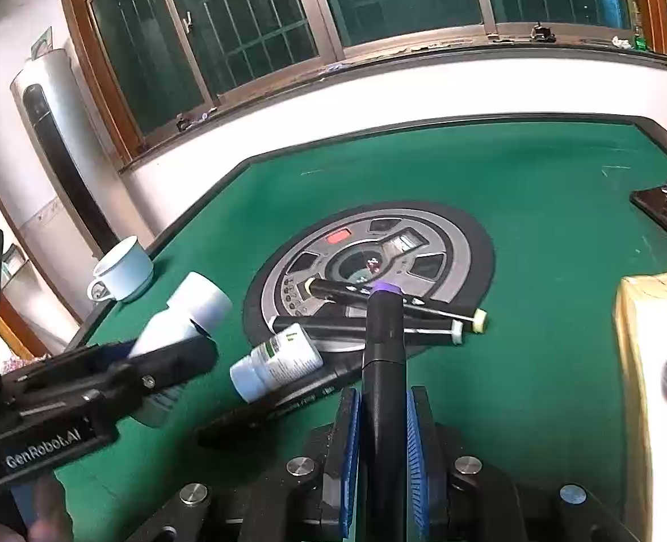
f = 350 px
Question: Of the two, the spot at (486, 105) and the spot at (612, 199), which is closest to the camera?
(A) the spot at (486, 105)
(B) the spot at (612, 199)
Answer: (B) the spot at (612, 199)

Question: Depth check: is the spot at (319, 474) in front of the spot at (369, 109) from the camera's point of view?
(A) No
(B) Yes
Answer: (B) Yes

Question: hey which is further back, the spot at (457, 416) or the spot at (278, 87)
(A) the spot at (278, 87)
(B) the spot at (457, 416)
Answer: (A) the spot at (278, 87)

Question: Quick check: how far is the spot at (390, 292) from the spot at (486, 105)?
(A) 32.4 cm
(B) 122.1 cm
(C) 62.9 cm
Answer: (B) 122.1 cm

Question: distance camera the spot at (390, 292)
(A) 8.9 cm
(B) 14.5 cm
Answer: (B) 14.5 cm

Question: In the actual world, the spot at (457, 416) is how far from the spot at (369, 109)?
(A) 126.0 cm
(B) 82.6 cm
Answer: (A) 126.0 cm

